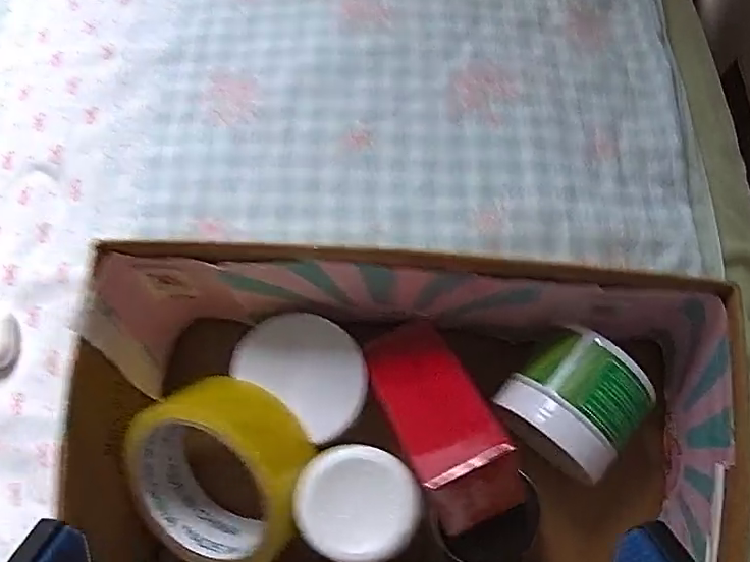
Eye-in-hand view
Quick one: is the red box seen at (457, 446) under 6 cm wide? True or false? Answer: true
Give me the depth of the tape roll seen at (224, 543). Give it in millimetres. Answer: 312 mm
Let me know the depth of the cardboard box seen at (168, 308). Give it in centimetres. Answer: 34.0 cm
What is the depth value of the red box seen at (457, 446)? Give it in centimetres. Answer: 26.2 cm
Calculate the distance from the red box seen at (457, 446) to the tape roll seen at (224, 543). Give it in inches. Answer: 5.3 in
